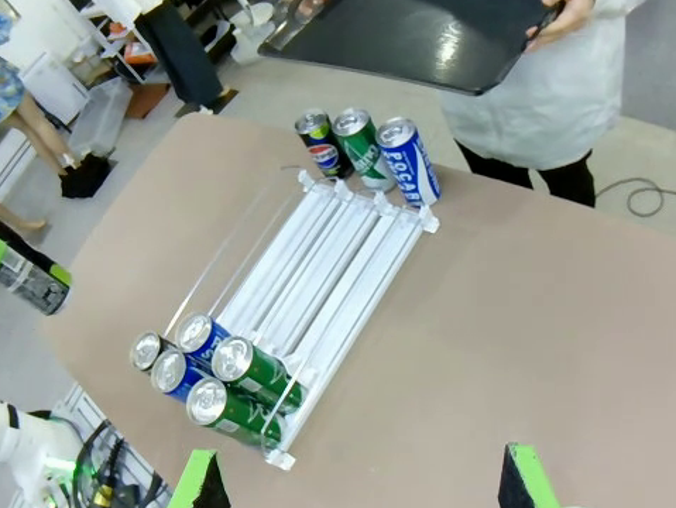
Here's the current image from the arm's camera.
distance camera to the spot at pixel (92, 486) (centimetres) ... 85
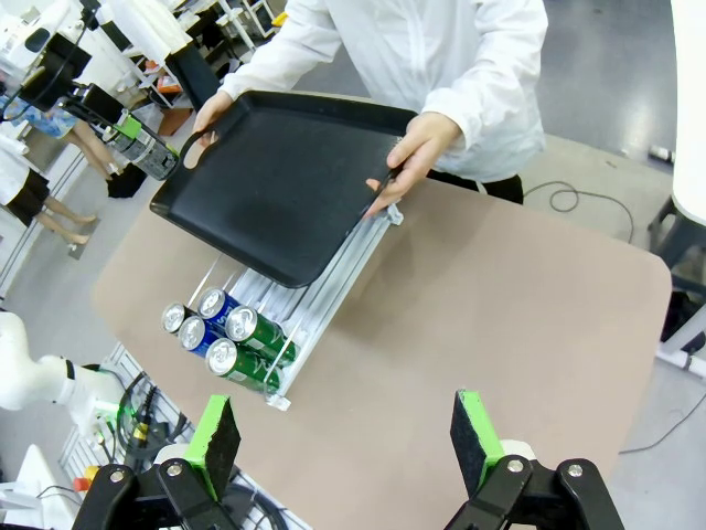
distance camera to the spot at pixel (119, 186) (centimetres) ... 260
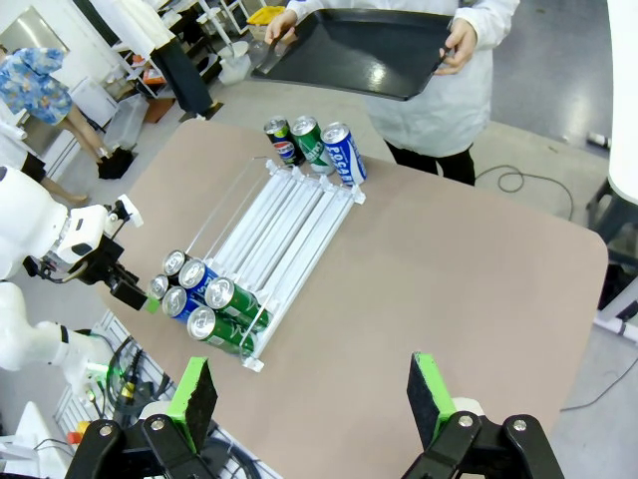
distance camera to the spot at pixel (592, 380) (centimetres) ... 107
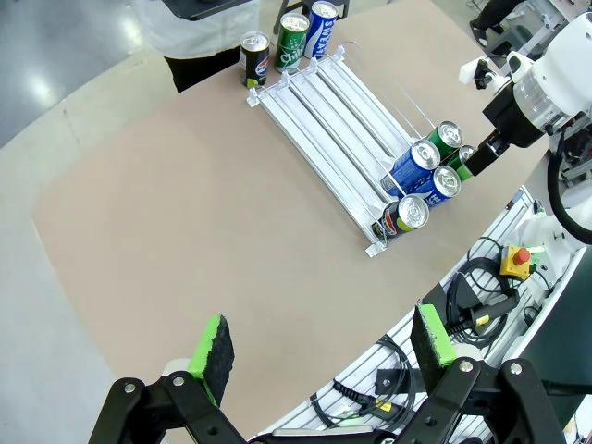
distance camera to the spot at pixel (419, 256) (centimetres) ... 61
